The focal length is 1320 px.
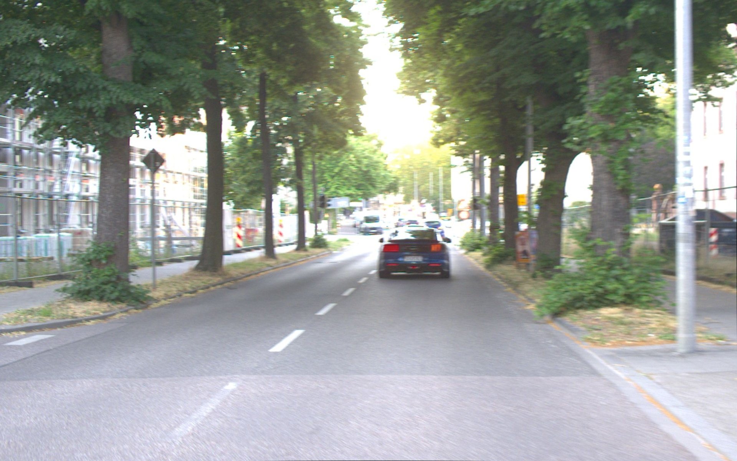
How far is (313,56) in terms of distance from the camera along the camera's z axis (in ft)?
122

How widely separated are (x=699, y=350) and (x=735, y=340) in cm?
122

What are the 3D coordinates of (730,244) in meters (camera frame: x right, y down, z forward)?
(9.32, 0.46, 33.68)

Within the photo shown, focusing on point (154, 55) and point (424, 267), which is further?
point (424, 267)

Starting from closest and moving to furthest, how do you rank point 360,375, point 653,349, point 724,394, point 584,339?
point 724,394 < point 360,375 < point 653,349 < point 584,339

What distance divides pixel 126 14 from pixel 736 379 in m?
14.8

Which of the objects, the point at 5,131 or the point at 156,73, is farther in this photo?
the point at 5,131

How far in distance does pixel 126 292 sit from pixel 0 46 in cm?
478

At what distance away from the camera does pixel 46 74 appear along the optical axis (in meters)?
22.6

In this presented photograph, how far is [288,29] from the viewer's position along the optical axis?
3806cm

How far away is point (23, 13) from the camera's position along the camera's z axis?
24.4 metres

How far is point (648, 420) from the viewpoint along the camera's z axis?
962 cm

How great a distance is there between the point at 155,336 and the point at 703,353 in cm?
741

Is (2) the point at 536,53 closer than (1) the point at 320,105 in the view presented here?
Yes

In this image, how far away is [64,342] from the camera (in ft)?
55.3

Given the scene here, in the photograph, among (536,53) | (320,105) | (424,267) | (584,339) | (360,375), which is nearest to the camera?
(360,375)

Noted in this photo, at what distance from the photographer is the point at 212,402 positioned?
10.6 m

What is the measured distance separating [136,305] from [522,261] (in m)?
19.6

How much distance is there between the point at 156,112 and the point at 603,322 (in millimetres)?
10314

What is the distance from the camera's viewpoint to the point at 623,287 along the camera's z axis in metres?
18.1

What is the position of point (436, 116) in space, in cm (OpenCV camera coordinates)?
(411, -629, 7631)

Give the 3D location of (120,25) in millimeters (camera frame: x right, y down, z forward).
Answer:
(-4399, -3575, 23590)

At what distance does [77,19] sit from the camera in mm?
24154
